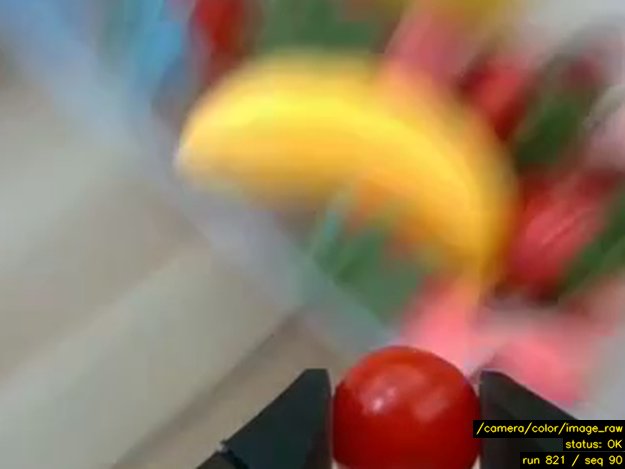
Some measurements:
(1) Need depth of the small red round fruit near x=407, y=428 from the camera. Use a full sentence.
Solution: The camera is separated from the small red round fruit near x=407, y=428 by 9.0 cm.
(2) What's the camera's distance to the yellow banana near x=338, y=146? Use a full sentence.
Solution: From where the picture was taken, the yellow banana near x=338, y=146 is about 16.3 cm away.
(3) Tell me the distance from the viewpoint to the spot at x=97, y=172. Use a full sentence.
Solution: Measured from the camera, the spot at x=97, y=172 is 18.5 cm away.
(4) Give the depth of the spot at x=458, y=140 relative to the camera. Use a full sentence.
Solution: The range from the camera to the spot at x=458, y=140 is 16.6 cm.
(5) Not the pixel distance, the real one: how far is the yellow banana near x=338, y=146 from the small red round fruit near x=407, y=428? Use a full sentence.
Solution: The actual distance between the yellow banana near x=338, y=146 and the small red round fruit near x=407, y=428 is close to 8.9 cm.
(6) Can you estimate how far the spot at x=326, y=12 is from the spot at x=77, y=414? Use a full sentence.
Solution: The 3D distance between the spot at x=77, y=414 and the spot at x=326, y=12 comes to 13.2 cm.
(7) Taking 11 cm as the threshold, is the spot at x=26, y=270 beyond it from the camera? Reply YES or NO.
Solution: YES
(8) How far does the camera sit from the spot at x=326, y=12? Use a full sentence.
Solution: From the viewpoint of this photo, the spot at x=326, y=12 is 18.5 cm away.
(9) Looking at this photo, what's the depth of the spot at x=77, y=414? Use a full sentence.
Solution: From the look of it, the spot at x=77, y=414 is 17.6 cm from the camera.
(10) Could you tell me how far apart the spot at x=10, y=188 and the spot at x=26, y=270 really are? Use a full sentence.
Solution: The actual distance between the spot at x=10, y=188 and the spot at x=26, y=270 is close to 2.3 cm.
